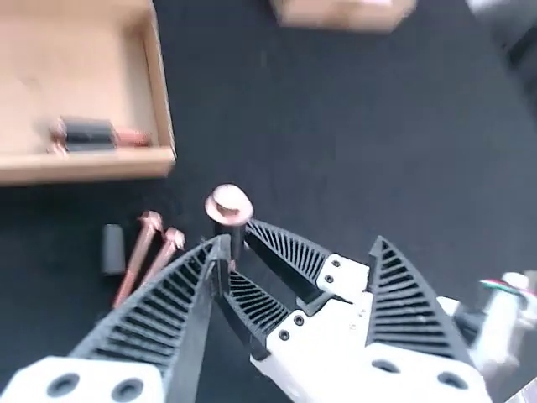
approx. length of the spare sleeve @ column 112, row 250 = 40 mm
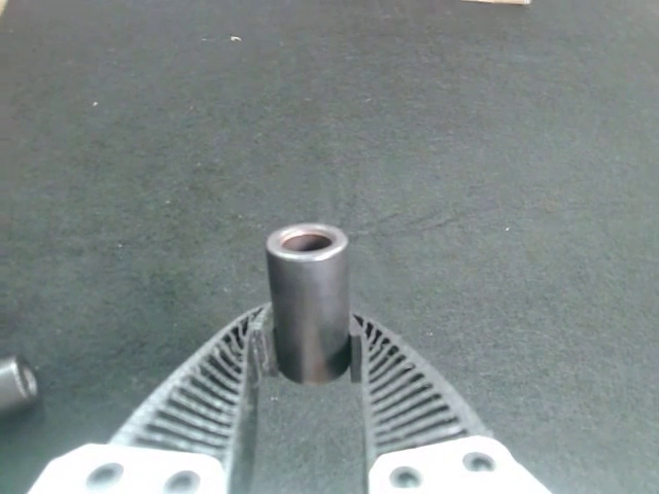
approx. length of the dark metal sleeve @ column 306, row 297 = 41 mm
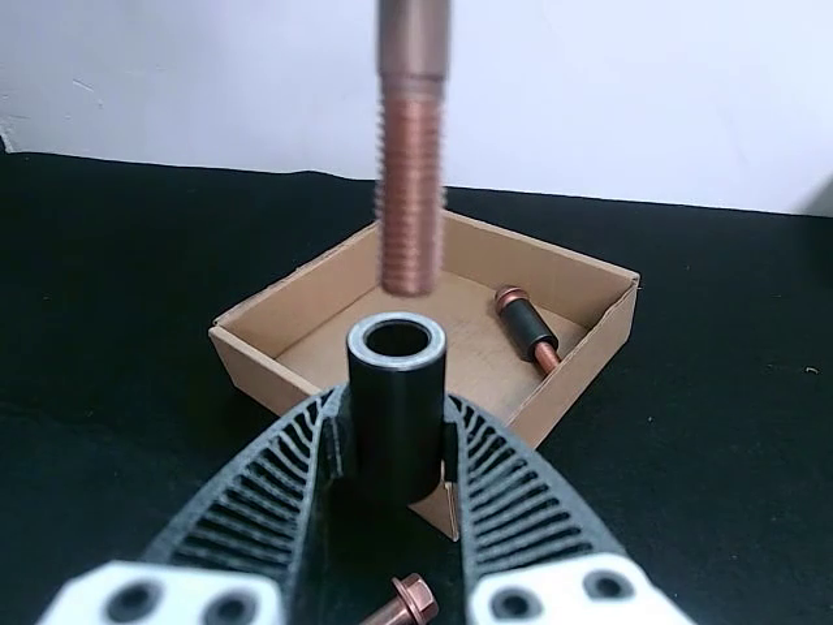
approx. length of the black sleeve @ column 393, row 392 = 42 mm
